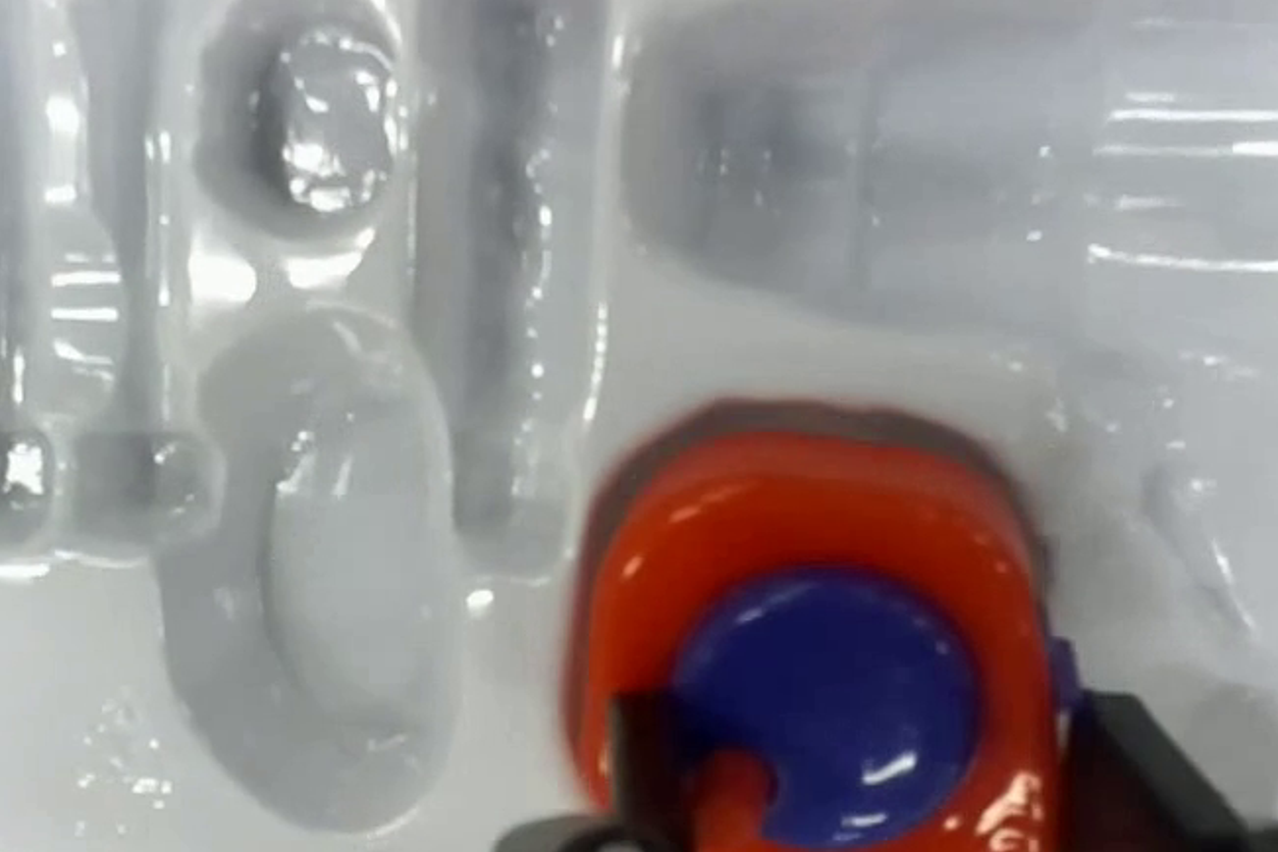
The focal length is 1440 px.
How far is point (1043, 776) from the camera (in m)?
0.162
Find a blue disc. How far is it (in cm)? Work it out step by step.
Pixel: (825, 676)
Edge pixels: (724, 600), (936, 807)
Size in pixels = √((936 − 724)² + (807 − 600)²) = 296 px
Actual size ≈ 3.3 cm
Depth = focal length × actual size / size in pixels = 1440 × 3.3 / 296 = 16.1 cm
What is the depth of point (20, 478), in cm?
19.3
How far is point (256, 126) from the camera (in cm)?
18.1
